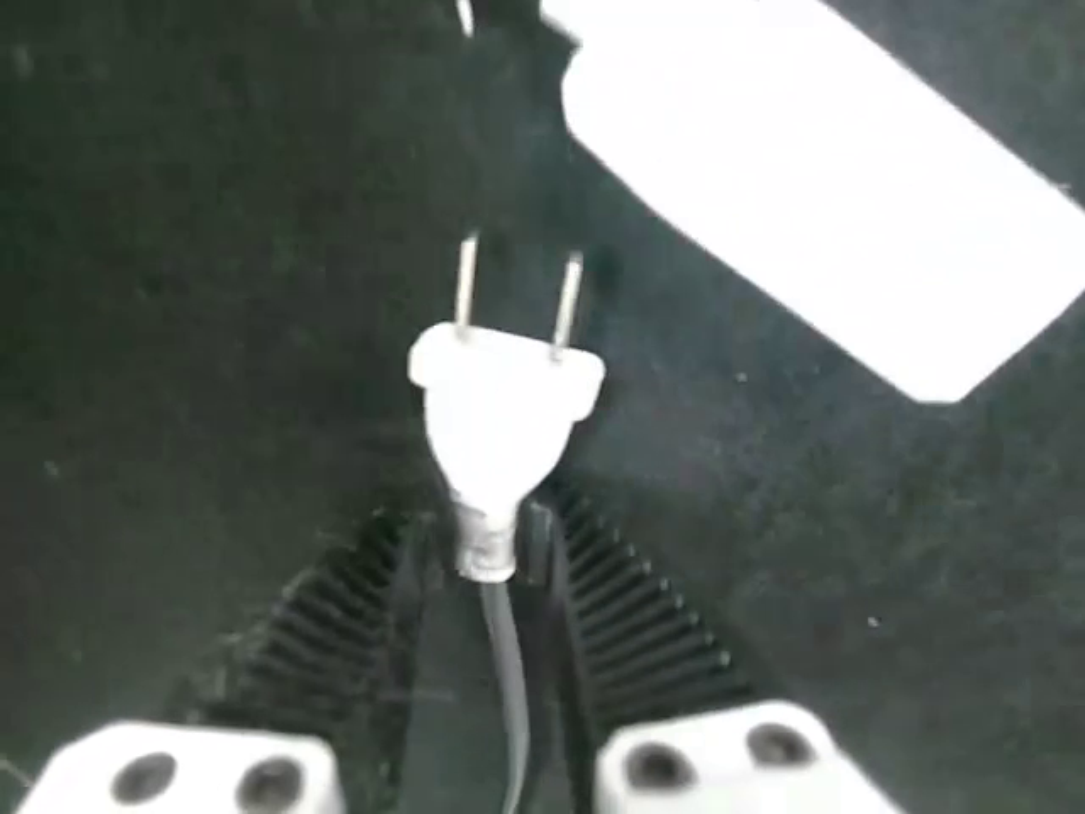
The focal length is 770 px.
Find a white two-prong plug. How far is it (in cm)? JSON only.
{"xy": [506, 394], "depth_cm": 10.3}
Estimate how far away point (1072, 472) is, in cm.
11.2
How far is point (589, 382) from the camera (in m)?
0.10
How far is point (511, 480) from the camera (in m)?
0.11
